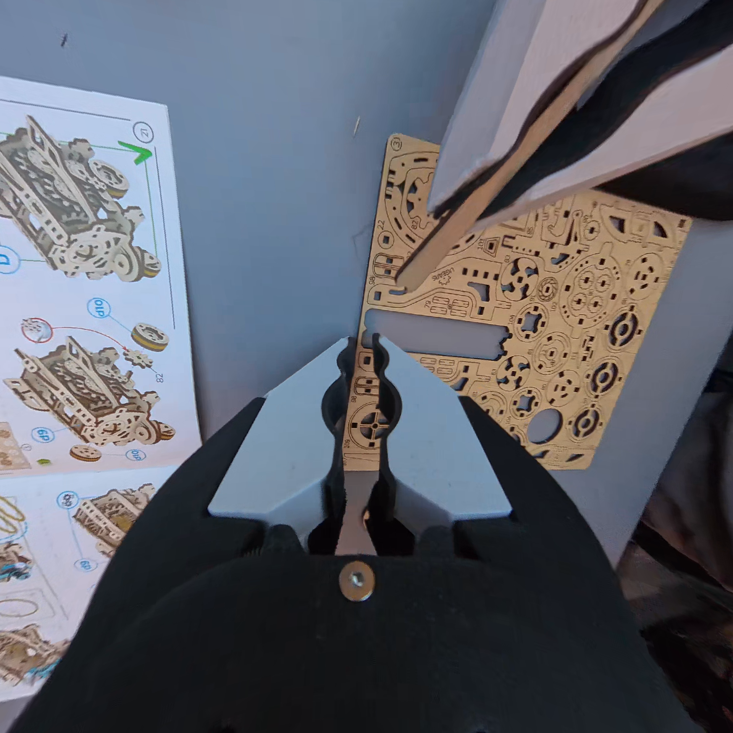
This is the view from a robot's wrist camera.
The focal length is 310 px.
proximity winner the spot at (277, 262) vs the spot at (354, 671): the spot at (354, 671)
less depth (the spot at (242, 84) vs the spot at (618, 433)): the spot at (242, 84)
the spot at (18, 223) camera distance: 11.2 cm
